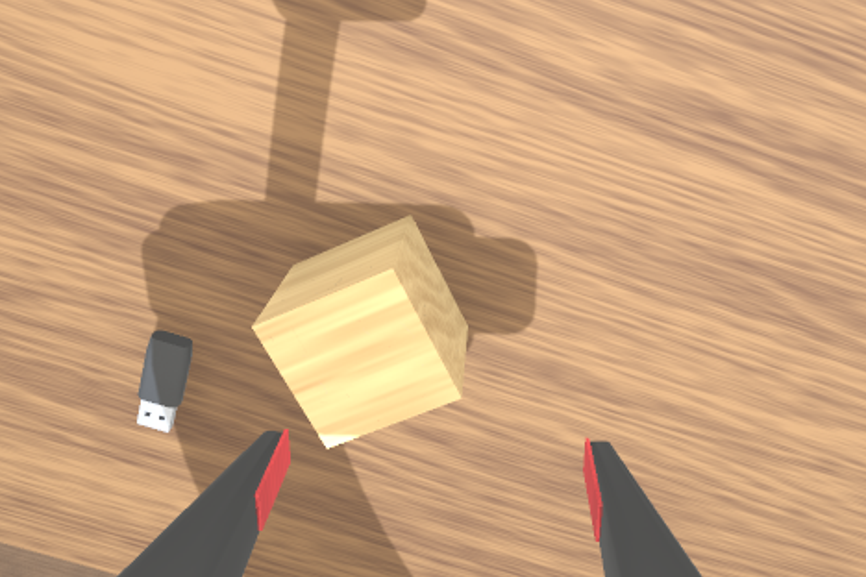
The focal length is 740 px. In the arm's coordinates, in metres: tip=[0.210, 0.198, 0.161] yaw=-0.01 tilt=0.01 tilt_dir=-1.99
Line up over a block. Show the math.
Block: pixel (367, 333)
Spot straight below the gripper: (461, 255)
Offset right in the picture ≈ -0.024 m
Offset up in the picture ≈ -0.006 m
Picture right, in the arm's axes = (cos(yaw), sin(yaw)) = (cos(-0.01), sin(-0.01)) = (1.000, -0.010)
Picture up, in the arm's axes = (-sin(yaw), cos(yaw)) = (0.010, 1.000)
Move = offset right · picture right + offset up · picture up = -0.024 · (1.000, -0.010) + (-0.006) · (0.010, 1.000) = (-0.024, -0.006) m
New position = tip + move = (0.210, 0.198) + (-0.024, -0.006) = (0.186, 0.192) m
Distance to move = √((-0.024)² + (-0.006)²) = 0.025 m
Lined up before the move (within 0.02 m)? 0.025 ≥ 0.02, so no
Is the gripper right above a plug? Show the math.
Plug: pixel (163, 380)
Spot straight below the gripper: (461, 255)
Offset right in the picture ≈ -0.106 m
Offset up in the picture ≈ -0.048 m
Picture right, in the arm's axes = (cos(yaw), sin(yaw)) = (cos(-0.01), sin(-0.01)) = (1.000, -0.010)
Picture up, in the arm's axes = (-sin(yaw), cos(yaw)) = (0.010, 1.000)
Move = offset right · picture right + offset up · picture up = -0.106 · (1.000, -0.010) + (-0.048) · (0.010, 1.000) = (-0.106, -0.047) m
New position = tip + move = (0.210, 0.198) + (-0.106, -0.047) = (0.104, 0.151) m
Distance to move = √((-0.106)² + (-0.047)²) = 0.116 m
Lined up (within 0.02 m)? 0.116 ≥ 0.02, so no
